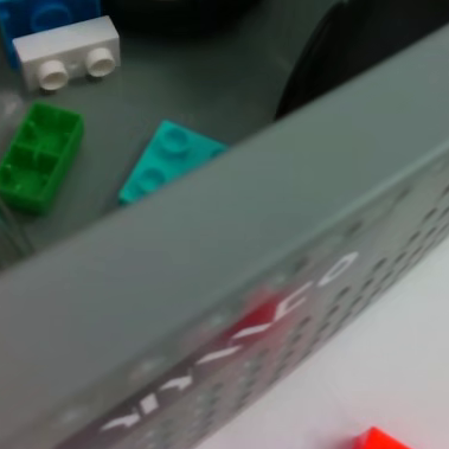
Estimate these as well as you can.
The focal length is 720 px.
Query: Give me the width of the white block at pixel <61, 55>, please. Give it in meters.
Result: Roughly 0.018 meters.
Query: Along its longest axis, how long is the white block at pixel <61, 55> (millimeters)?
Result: About 31 millimeters.
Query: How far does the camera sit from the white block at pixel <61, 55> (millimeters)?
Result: 231 millimeters.
